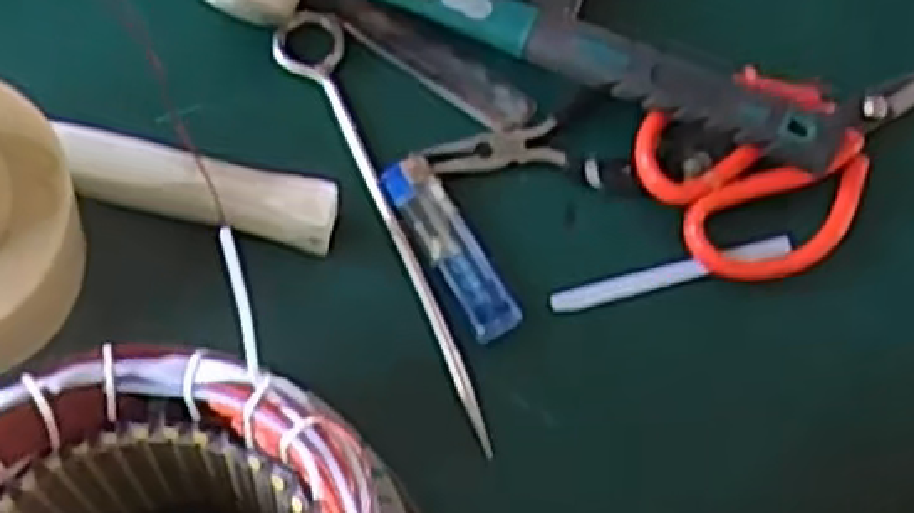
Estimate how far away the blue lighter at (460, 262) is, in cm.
54.4
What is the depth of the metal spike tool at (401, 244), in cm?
54.7
